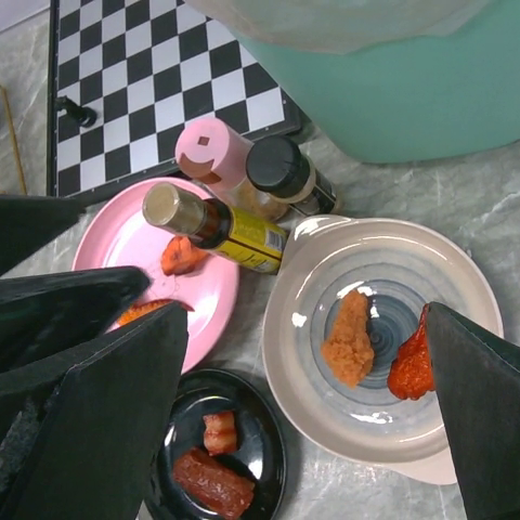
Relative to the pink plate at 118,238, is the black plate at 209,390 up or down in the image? Down
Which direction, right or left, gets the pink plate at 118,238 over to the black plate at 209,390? Right
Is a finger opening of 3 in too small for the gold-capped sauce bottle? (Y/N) N
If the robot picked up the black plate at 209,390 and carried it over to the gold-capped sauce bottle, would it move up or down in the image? Up
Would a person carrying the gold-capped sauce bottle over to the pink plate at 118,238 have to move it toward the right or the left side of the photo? Left
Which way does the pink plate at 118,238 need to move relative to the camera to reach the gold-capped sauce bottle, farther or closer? Closer
